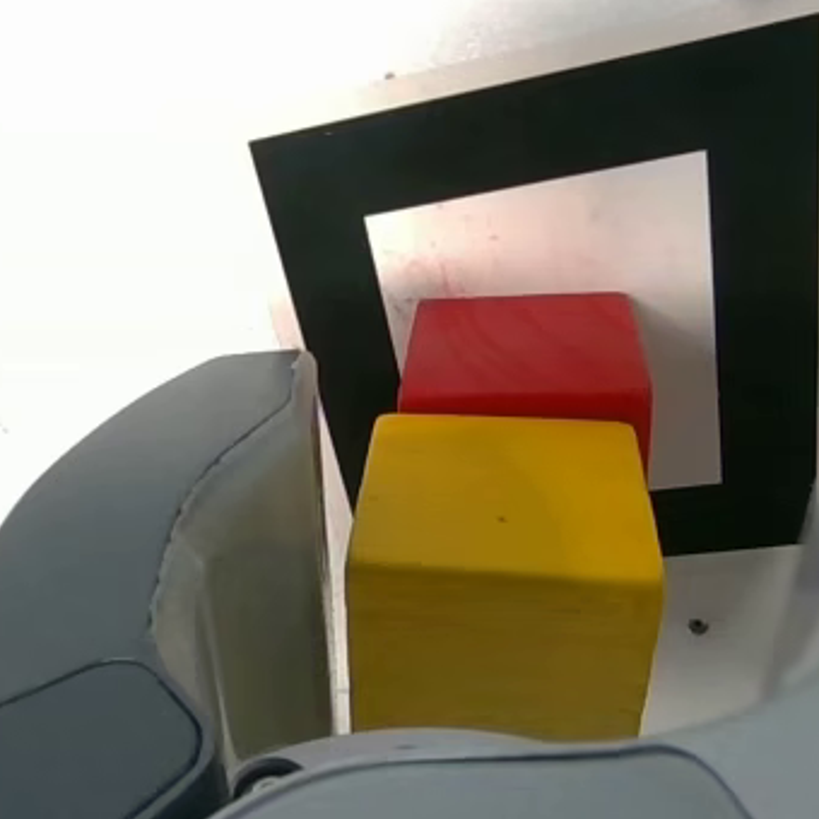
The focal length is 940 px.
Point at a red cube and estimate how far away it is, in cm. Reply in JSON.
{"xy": [560, 355], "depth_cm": 16.0}
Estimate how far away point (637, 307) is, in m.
0.178
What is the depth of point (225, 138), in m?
0.175
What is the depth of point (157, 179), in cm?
18.2
